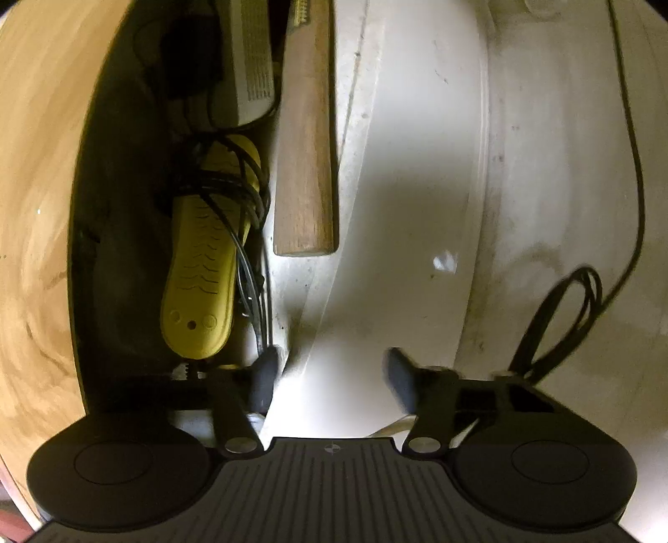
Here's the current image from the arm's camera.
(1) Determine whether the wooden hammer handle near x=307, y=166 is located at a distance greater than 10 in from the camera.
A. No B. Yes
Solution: A
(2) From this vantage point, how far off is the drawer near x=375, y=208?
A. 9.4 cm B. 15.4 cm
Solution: B
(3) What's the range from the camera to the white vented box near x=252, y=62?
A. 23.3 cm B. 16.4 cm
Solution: B
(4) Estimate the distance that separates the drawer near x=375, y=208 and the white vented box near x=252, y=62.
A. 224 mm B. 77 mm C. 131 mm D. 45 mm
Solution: C
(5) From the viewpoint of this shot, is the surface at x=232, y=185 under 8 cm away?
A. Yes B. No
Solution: B
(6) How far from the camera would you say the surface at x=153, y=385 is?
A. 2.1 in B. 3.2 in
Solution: B
